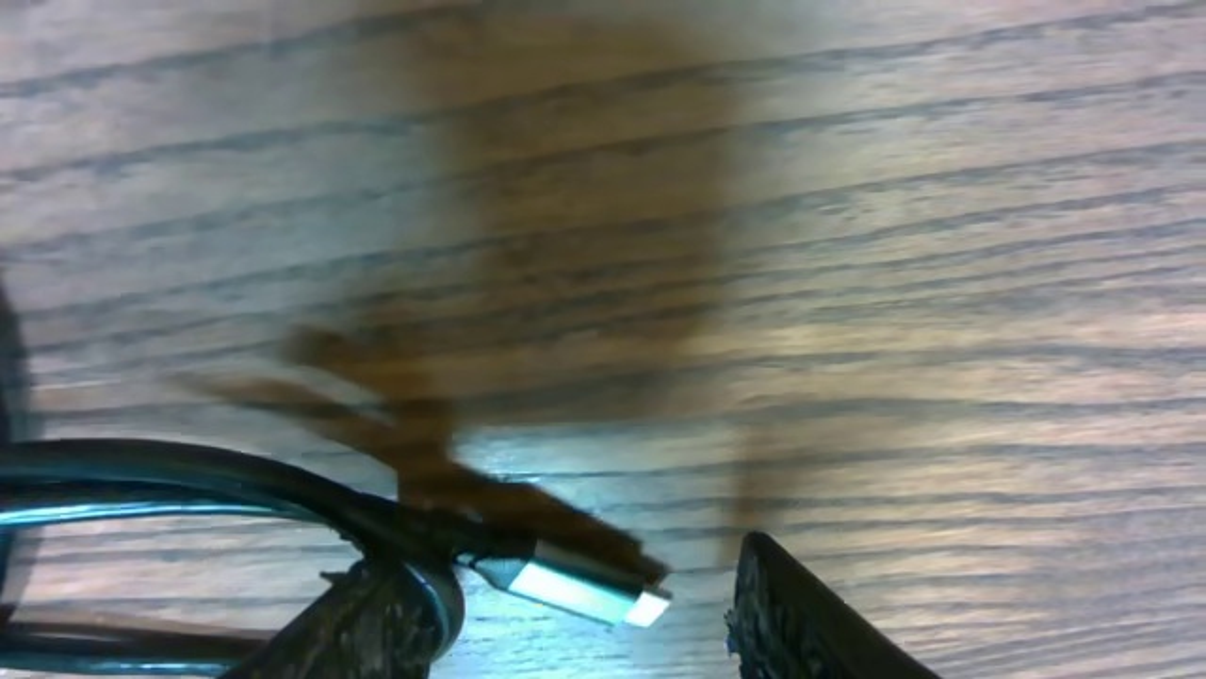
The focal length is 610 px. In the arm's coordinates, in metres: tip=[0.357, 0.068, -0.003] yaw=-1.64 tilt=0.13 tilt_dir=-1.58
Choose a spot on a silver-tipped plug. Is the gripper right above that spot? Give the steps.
Silver-tipped plug: at (579, 583)
Where the gripper would land: (595, 553)
Gap right in the image ≈ -0.003 m
Gap up in the image ≈ -0.004 m
Image right, in the arm's axes = (cos(yaw), sin(yaw)) = (cos(-1.64), sin(-1.64)) = (-0.069, -0.998)
Image up, in the arm's axes = (-sin(yaw), cos(yaw)) = (0.998, -0.069)
Move = gap right · image right + gap up · image up = -0.003 · (-0.069, -0.998) + (-0.004) · (0.998, -0.069) = (-0.004, 0.003) m
Goal = tip + move = (0.357, 0.068) + (-0.004, 0.003) = (0.353, 0.071) m
Distance to move = √((-0.004)² + 0.003²) = 0.005 m
Lined up (within 0.02 m)? 0.005 < 0.02, so yes
